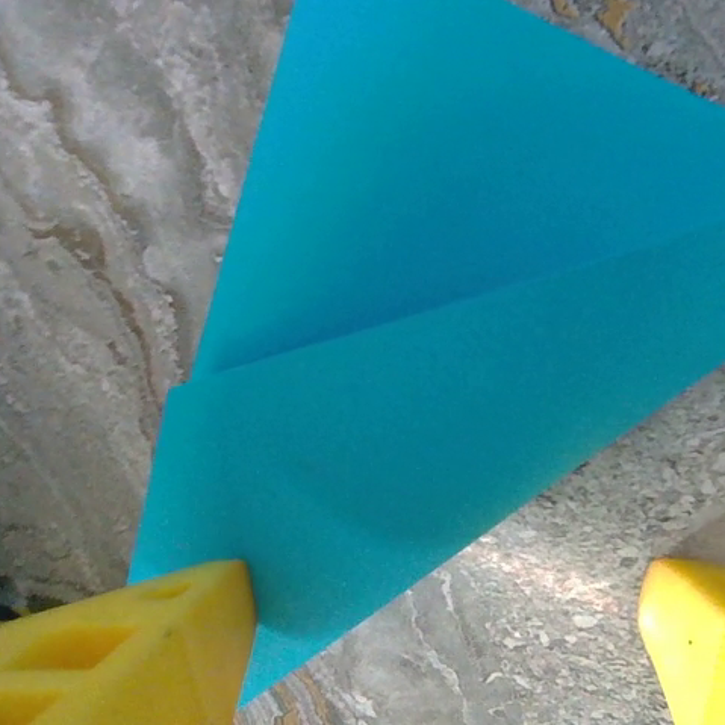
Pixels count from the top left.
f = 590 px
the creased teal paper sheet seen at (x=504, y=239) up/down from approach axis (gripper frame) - Up 5.4 cm
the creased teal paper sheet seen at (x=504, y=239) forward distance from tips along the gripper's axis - 0.5 cm
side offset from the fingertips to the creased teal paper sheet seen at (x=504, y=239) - Right 0.6 cm
